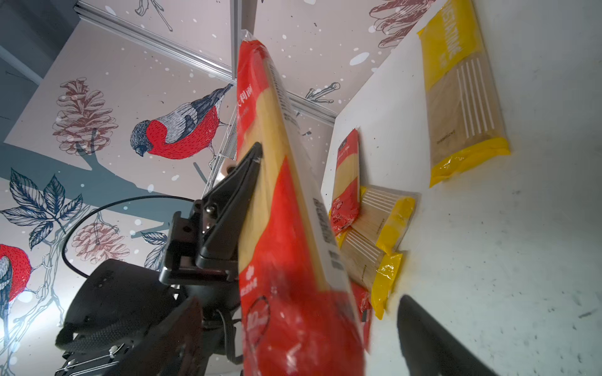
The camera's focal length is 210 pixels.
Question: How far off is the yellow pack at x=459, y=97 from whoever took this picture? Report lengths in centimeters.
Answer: 27 centimeters

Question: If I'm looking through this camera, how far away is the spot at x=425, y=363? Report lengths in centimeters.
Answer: 8 centimeters

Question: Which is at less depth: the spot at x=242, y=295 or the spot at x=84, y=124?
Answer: the spot at x=242, y=295

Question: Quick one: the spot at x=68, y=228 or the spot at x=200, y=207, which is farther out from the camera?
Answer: the spot at x=68, y=228

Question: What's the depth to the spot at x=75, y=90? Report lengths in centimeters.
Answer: 67 centimeters

